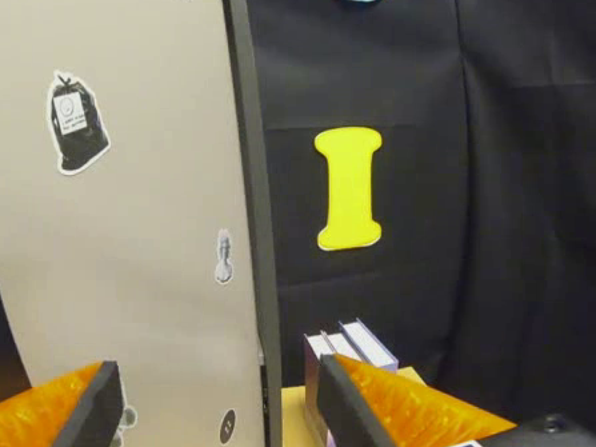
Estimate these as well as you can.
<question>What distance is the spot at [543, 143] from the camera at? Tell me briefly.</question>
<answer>Relative to the camera, the spot at [543, 143] sits at a depth of 0.821 metres.</answer>
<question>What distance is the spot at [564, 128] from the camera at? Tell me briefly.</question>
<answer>Relative to the camera, the spot at [564, 128] sits at a depth of 0.768 metres.</answer>
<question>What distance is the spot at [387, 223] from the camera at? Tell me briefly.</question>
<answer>Relative to the camera, the spot at [387, 223] sits at a depth of 0.977 metres.</answer>
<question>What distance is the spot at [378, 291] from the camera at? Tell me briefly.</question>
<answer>Relative to the camera, the spot at [378, 291] sits at a depth of 1.015 metres.</answer>
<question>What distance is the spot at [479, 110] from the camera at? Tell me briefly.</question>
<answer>Relative to the camera, the spot at [479, 110] sits at a depth of 0.936 metres.</answer>
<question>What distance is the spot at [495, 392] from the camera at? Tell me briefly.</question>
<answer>Relative to the camera, the spot at [495, 392] sits at a depth of 0.987 metres.</answer>
